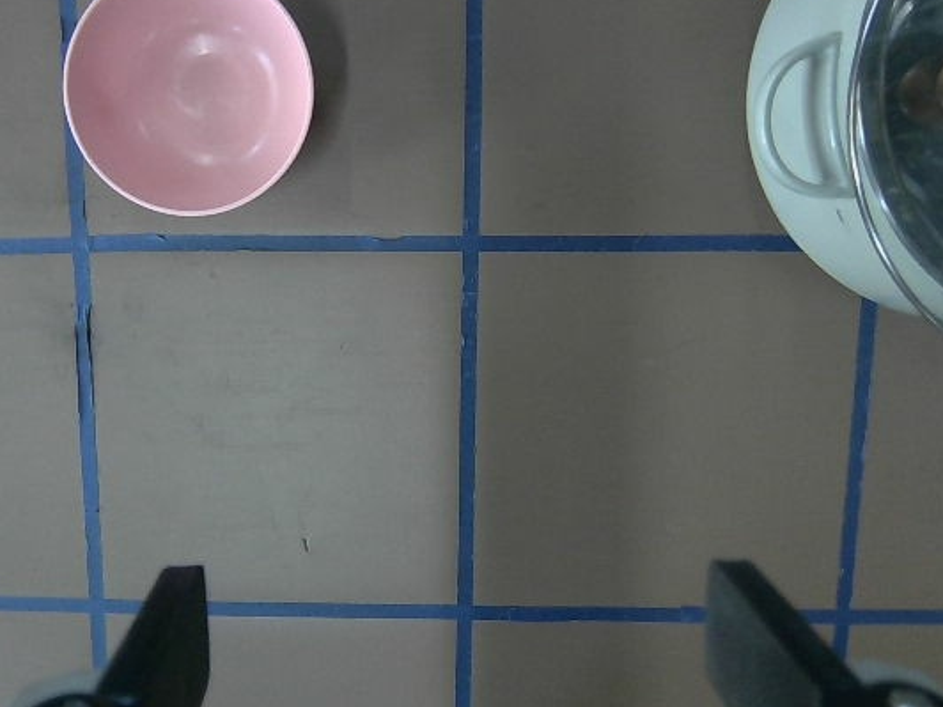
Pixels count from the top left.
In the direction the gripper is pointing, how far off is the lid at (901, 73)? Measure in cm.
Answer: 28.0 cm.
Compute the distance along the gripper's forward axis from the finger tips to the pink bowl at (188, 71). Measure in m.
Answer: 0.336 m.
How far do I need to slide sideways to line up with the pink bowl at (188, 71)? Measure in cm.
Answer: Left by 12.9 cm.
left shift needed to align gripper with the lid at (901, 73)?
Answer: No.
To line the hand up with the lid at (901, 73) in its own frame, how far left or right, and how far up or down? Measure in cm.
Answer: Right by 25.5 cm, up by 14.1 cm.
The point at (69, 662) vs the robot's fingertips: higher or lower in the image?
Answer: Lower.
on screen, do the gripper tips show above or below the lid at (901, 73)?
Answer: Below.
